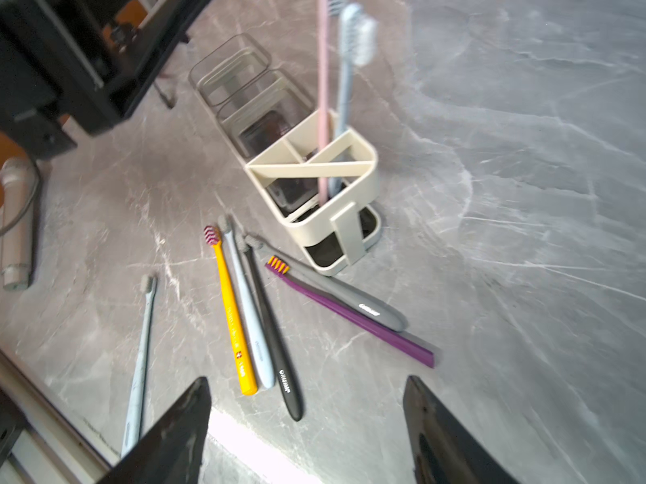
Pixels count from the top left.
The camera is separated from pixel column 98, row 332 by 0.319 m.
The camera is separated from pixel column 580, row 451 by 0.200 m.
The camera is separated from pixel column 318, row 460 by 0.228 m.
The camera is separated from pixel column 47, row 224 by 0.414 m.
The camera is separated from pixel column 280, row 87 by 0.258 m.
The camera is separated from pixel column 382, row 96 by 0.351 m.
